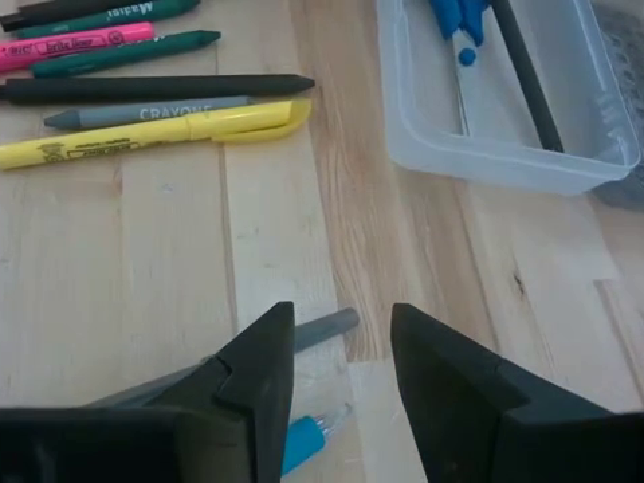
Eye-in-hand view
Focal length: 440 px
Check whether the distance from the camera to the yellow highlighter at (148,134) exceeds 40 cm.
No
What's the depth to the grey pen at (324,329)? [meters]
About 0.180 m
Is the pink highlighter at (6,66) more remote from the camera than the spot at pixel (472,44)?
No
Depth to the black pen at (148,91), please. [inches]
About 7.7 in
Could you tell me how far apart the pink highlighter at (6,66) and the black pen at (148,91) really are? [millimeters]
About 56 mm
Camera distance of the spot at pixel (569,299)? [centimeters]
About 23.5 cm
